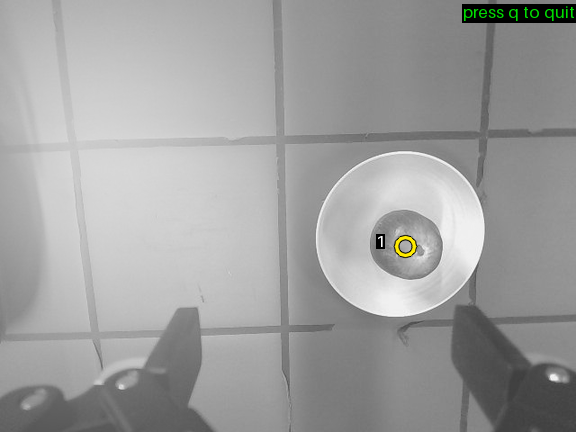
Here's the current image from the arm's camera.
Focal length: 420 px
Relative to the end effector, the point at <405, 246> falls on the right.
